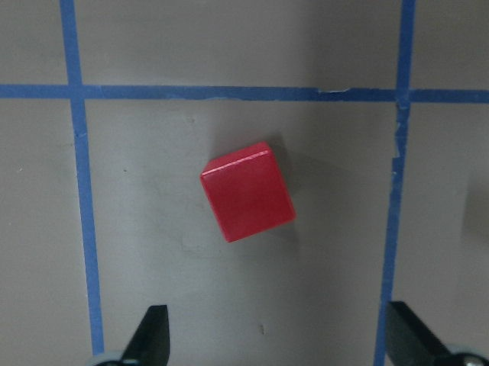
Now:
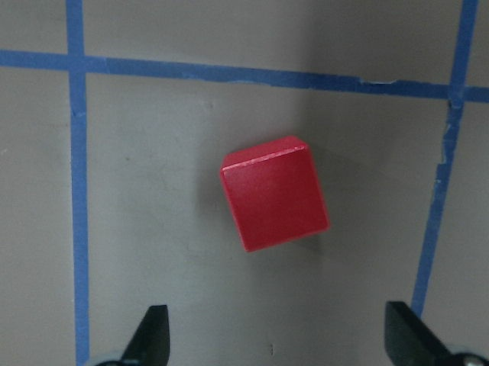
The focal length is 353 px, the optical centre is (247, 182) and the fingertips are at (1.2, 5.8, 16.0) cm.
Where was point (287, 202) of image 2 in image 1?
[257, 198]
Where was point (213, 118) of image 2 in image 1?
[195, 131]
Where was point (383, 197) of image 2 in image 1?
[347, 189]
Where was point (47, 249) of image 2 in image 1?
[62, 253]
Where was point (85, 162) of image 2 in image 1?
[89, 175]
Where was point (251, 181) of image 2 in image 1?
[226, 182]
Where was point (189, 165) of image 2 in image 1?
[178, 172]
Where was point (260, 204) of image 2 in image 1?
[236, 202]
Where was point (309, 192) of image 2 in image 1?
[274, 188]
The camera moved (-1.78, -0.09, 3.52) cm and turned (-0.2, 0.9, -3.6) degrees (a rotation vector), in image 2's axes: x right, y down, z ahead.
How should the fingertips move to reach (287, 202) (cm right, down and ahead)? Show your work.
Match in image 1: (257, 198)
Lens distortion: small
Without the rotation = (257, 198) rotated by (0.2, -0.9, 3.6) degrees = (250, 197)
Disparity in x = 250 − 287 = -37 px
Pixels from centre = 250 − 247 = 3 px
Depth = (focal length × move right − pixels from centre × move ahead) / disparity = (353 × (-1.78) − 3 × 3.52) / (-37) = (-628.34 − 10.56) / (-37) = -638.9 / (-37) = 17.3 cm
Right of the camera = (x − centre x) × depth / focal length = (287 − 247) × 17.3 / 353 = 2.0 cm
Down from the camera = (y − centre y) × depth / focal length = (202 − 182) × 17.3 / 353 = 1.0 cm
Offset = (right, down, depth) − fingertips = (2.0, 1.0, 17.3) − (1.2, 5.8, 16.0) = (0.8, -4.8, 1.3) cm
Between the fingers? no
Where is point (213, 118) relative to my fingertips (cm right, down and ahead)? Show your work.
Match in image 1: (195, 131)
Lens distortion: small
Without the rotation = (195, 131) rotated by (0.2, -0.9, 3.6) degrees = (193, 126)
Disparity in x = 193 − 213 = -20 px
Pixels from centre = 193 − 247 = -54 px
Depth = (focal length × move right − pixels from centre × move ahead) / disparity = (353 × (-1.78) − (-54) × 3.52) / (-20) = (-628.34 − (-190.08)) / (-20) = -438.26 / (-20) = 21.9 cm
Right of the camera = (x − centre x) × depth / focal length = (213 − 247) × 21.9 / 353 = -2.1 cm
Down from the camera = (y − centre y) × depth / focal length = (118 − 182) × 21.9 / 353 = -4.0 cm
Offset = (right, down, depth) − fingertips = (-2.1, -4.0, 21.9) − (1.2, 5.8, 16.0) = (-3.3, -9.8, 5.9) cm
Between the fingers? no
